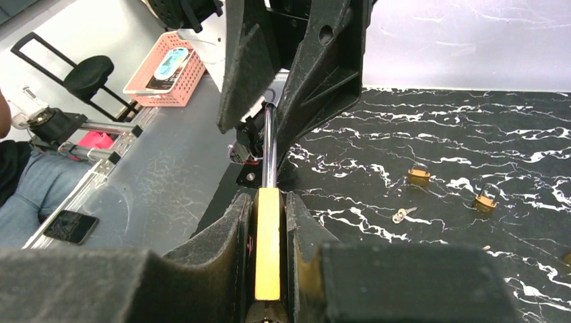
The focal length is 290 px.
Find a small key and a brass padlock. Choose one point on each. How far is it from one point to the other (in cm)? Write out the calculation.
Small key: at (399, 217), depth ~ 51.7 cm
Brass padlock: at (419, 175), depth ~ 52.4 cm
Gap in the image plane ~ 8.3 cm
Depth gap = 52.4 - 51.7 = 0.7 cm
Total distance = sqrt(gap in the image plane**2 + depth gap**2) = sqrt(8.3**2 + 0.7**2) = 8.3 cm
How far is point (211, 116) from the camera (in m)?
0.86
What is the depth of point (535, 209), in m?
0.47
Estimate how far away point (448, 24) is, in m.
0.61
